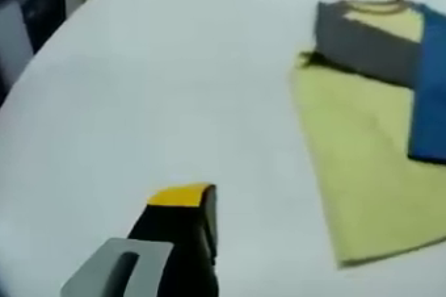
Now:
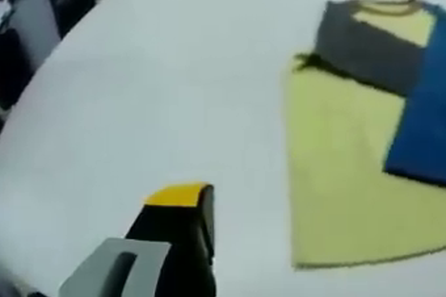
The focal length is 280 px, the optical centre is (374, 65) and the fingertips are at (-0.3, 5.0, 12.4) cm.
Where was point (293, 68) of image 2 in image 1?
[298, 66]
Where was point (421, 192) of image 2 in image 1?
out of view
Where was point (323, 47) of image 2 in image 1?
[323, 46]
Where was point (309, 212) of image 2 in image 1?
[342, 203]
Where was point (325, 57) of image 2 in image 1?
[328, 54]
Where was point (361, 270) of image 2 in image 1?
[396, 259]
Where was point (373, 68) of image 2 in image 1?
[376, 64]
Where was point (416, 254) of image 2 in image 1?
out of view
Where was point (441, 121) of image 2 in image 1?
out of view
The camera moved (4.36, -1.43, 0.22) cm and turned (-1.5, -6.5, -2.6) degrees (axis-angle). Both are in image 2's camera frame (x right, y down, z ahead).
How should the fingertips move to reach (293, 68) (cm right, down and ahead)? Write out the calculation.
Match in image 1: (298, 66)
Lens distortion: small
With the camera's turn undone = (298, 66) rotated by (1.5, 6.5, 2.6) degrees = (331, 56)
Shift in x = 331 − 293 = 38 px
Pixels from centre = 331 − 374 = -43 px
Depth = (focal length × move right − pixels from centre × move ahead) ÷ shift = (280 × 4.36 − (-43) × 0.22) ÷ 38 = (1220.8 − (-9.46)) ÷ 38 = 1230.26 ÷ 38 = 32.4 cm
Right of the camera ≈ -9.7 cm
Down from the camera ≈ 0.4 cm
From the fingertips = (right, down, depth) − fingertips = (-9.7, 0.4, 32.4) − (-0.3, 5.0, 12.4) = (-9.4, -4.6, 20.0) cm
Between the fingers? no
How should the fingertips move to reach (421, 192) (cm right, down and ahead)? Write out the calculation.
Match in image 1: out of view, so can't triangulate
Depth by eye ≈ 21.4 cm
Right of the camera ≈ 3.9 cm
Down from the camera ≈ 10.5 cm
From the fingertips = (right, down, depth) − fingertips = (3.9, 10.5, 21.4) − (-0.3, 5.0, 12.4) = (4.2, 5.5, 9.0) cm
Between the fingers? no
